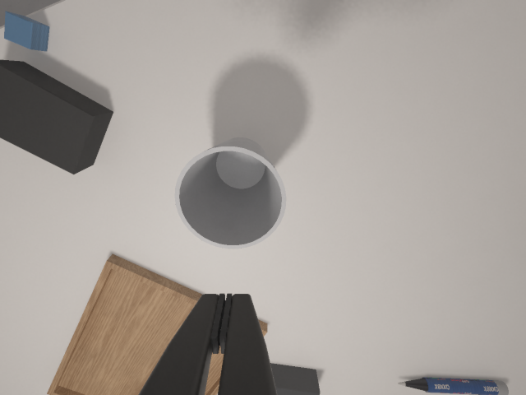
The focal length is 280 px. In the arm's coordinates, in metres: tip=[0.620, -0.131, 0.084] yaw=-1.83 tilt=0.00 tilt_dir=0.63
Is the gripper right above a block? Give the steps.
Block: pixel (50, 118)
Spot straight below the gripper: (248, 171)
Error right in the picture ≈ -0.153 m
Error up in the picture ≈ 0.055 m
Picture right, in the arm's axes = (cos(yaw), sin(yaw)) = (cos(-1.83), sin(-1.83)) = (-0.256, -0.967)
Picture up, in the arm's axes = (-sin(yaw), cos(yaw)) = (0.967, -0.256)
Move = error right · picture right + error up · picture up = -0.153 · (-0.256, -0.967) + 0.055 · (0.967, -0.256) = (0.092, 0.134) m
Target = tip + move = (0.620, -0.131) + (0.092, 0.134) = (0.712, 0.003) m
Length of the move = √(0.092² + 0.134²) = 0.163 m
Lined up (within 0.02 m)? 0.163 ≥ 0.02, so no
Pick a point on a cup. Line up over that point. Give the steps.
Cup: pixel (231, 195)
Spot straight below the gripper: (248, 171)
Error right in the picture ≈ -0.016 m
Error up in the picture ≈ -0.018 m
Picture right, in the arm's axes = (cos(yaw), sin(yaw)) = (cos(-1.83), sin(-1.83)) = (-0.256, -0.967)
Picture up, in the arm's axes = (-sin(yaw), cos(yaw)) = (0.967, -0.256)
Move = error right · picture right + error up · picture up = -0.016 · (-0.256, -0.967) + (-0.018) · (0.967, -0.256) = (-0.013, 0.020) m
Target = tip + move = (0.620, -0.131) + (-0.013, 0.020) = (0.607, -0.111) m
Length of the move = √((-0.013)² + 0.020²) = 0.024 m
Lined up before moving (within 0.02 m)? 0.024 ≥ 0.02, so no
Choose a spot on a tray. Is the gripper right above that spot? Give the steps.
Tray: pixel (126, 332)
Spot straight below the gripper: (248, 171)
Error right in the picture ≈ -0.158 m
Error up in the picture ≈ -0.207 m
Picture right, in the arm's axes = (cos(yaw), sin(yaw)) = (cos(-1.83), sin(-1.83)) = (-0.256, -0.967)
Picture up, in the arm's axes = (-sin(yaw), cos(yaw)) = (0.967, -0.256)
Move = error right · picture right + error up · picture up = -0.158 · (-0.256, -0.967) + (-0.207) · (0.967, -0.256) = (-0.160, 0.206) m
Target = tip + move = (0.620, -0.131) + (-0.160, 0.206) = (0.460, 0.075) m
Length of the move = √((-0.160)² + 0.206²) = 0.261 m
Lined up (within 0.02 m)? 0.261 ≥ 0.02, so no
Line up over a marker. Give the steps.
Marker: pixel (458, 386)
Spot straight below the gripper: (248, 171)
Error right in the picture ≈ 0.265 m
Error up in the picture ≈ -0.293 m
Picture right, in the arm's axes = (cos(yaw), sin(yaw)) = (cos(-1.83), sin(-1.83)) = (-0.256, -0.967)
Picture up, in the arm's axes = (-sin(yaw), cos(yaw)) = (0.967, -0.256)
Move = error right · picture right + error up · picture up = 0.265 · (-0.256, -0.967) + (-0.293) · (0.967, -0.256) = (-0.351, -0.181) m
Target = tip + move = (0.620, -0.131) + (-0.351, -0.181) = (0.269, -0.312) m
Length of the move = √((-0.351)² + (-0.181)²) = 0.395 m
Lined up before moving (within 0.02 m)? 0.395 ≥ 0.02, so no
